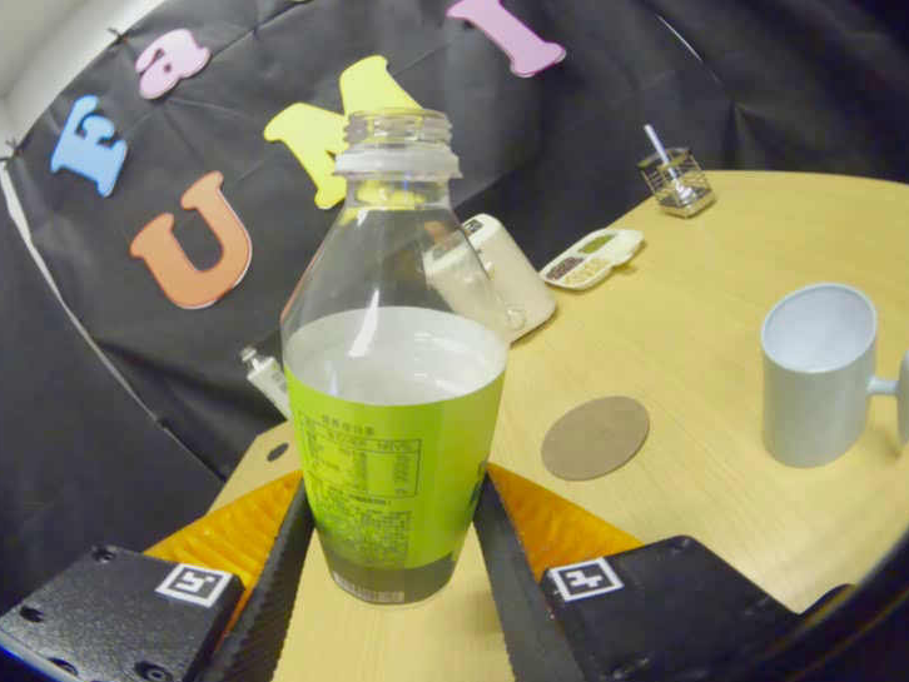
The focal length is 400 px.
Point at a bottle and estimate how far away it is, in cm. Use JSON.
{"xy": [392, 333], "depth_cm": 9.2}
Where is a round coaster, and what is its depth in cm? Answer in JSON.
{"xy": [592, 442], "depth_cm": 29.4}
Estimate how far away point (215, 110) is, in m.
0.784
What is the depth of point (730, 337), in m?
0.279
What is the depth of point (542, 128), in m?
0.740
